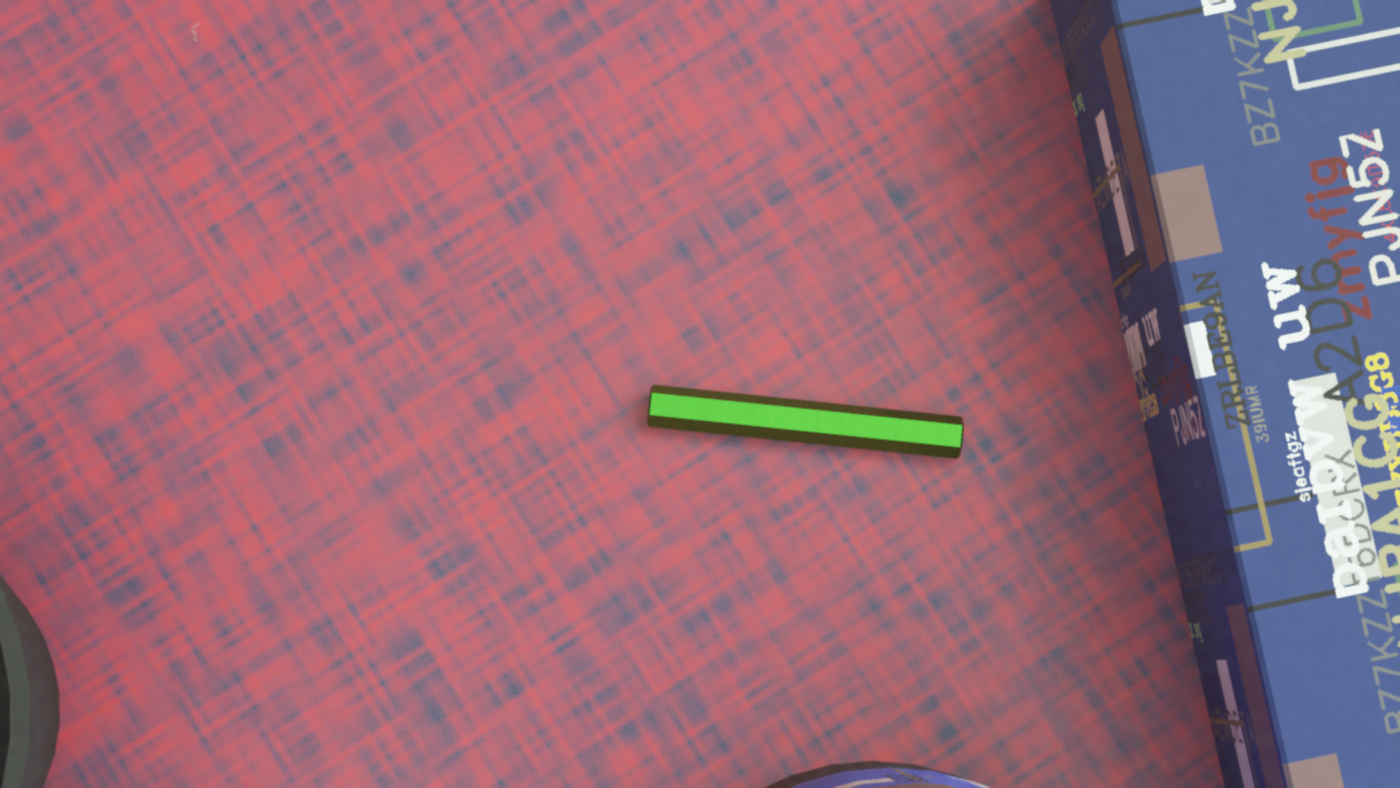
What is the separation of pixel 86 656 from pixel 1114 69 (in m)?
0.211

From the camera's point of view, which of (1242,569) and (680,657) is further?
(680,657)

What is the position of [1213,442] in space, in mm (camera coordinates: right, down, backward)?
(84, 8, -459)

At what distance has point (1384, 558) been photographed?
0.457 metres

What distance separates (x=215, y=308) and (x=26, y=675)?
0.107 m

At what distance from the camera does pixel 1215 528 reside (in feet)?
1.541

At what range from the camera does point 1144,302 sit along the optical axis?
491 mm

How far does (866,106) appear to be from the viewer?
20.60 inches

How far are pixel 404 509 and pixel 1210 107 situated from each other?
0.532ft

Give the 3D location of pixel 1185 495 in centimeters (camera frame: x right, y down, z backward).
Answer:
(8.4, 1.8, -49.0)

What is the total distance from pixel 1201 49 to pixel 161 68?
0.192 metres

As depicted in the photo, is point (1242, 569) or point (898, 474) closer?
point (1242, 569)

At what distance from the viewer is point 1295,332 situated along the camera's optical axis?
18.14 inches

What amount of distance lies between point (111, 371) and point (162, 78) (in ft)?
0.181

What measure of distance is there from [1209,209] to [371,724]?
17.6 cm

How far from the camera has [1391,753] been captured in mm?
454

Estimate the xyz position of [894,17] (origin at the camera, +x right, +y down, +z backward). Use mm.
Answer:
(36, -70, -525)

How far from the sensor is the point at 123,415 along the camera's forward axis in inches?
20.34

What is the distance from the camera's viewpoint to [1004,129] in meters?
0.523

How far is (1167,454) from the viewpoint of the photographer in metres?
0.499
